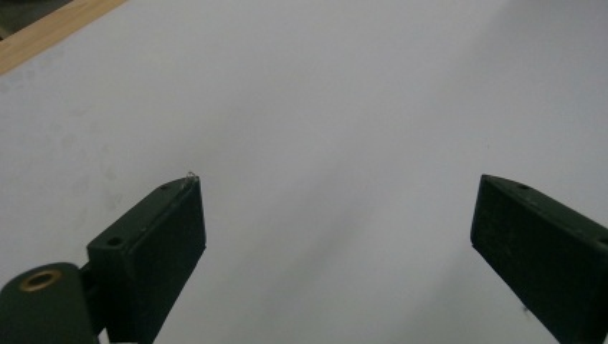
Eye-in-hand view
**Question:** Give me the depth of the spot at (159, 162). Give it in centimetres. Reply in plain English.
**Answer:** The spot at (159, 162) is at a depth of 21.8 cm.

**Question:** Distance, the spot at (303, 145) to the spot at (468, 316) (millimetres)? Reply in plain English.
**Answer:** The distance from the spot at (303, 145) to the spot at (468, 316) is 137 mm.

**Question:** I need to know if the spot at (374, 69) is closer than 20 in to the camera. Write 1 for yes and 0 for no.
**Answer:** 1

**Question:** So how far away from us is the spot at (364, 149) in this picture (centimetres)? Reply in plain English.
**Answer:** The spot at (364, 149) has a depth from the camera of 20.9 cm.

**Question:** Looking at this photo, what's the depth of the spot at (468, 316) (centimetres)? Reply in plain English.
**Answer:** The camera sees the spot at (468, 316) at a depth of 16.0 cm.

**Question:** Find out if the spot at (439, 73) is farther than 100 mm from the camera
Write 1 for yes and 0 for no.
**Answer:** 1

